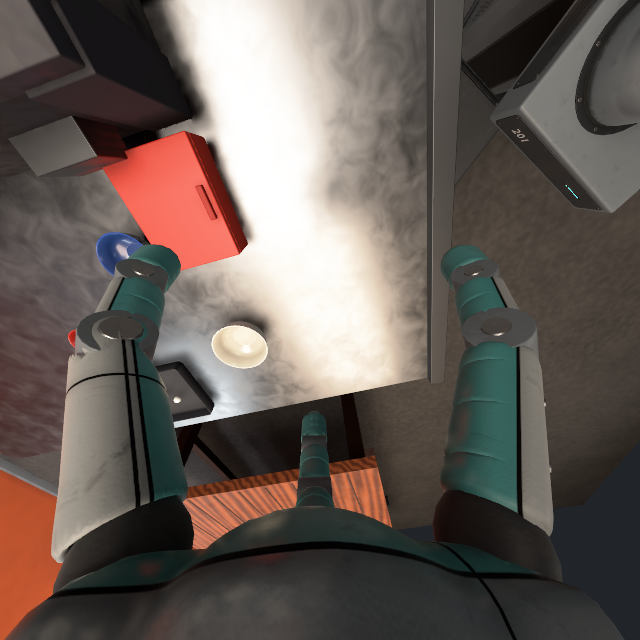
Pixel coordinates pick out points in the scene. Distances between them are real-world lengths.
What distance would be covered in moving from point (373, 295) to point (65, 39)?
1.708 ft

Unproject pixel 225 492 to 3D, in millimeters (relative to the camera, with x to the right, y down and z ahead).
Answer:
(-513, 936, 1262)

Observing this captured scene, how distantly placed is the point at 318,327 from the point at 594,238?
1.88 metres

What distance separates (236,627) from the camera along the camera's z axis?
1.9 cm

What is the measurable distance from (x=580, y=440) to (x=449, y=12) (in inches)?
156.43

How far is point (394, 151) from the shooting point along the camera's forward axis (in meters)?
0.40

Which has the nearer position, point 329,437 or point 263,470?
point 329,437

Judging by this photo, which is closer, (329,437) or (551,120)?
(551,120)

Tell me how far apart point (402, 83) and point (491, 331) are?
47.5 centimetres

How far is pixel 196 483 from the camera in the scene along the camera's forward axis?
9.180 feet

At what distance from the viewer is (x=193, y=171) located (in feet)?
1.14

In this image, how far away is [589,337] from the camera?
70.53 inches

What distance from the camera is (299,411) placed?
2141 millimetres

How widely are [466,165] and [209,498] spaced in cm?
204.7

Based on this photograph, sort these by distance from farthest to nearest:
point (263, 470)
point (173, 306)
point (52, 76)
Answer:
point (263, 470), point (173, 306), point (52, 76)

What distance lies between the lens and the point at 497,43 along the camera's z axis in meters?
0.65

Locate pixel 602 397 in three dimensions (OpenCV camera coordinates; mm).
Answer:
(2666, 731, 2196)

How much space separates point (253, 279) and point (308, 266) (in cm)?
12.7

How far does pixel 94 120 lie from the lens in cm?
29.5

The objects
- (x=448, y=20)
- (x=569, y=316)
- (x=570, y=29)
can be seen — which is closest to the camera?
(x=448, y=20)

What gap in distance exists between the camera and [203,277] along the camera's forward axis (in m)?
0.51

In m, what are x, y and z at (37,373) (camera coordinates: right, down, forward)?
(-0.781, 0.148, 0.643)

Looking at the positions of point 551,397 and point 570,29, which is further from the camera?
point 551,397
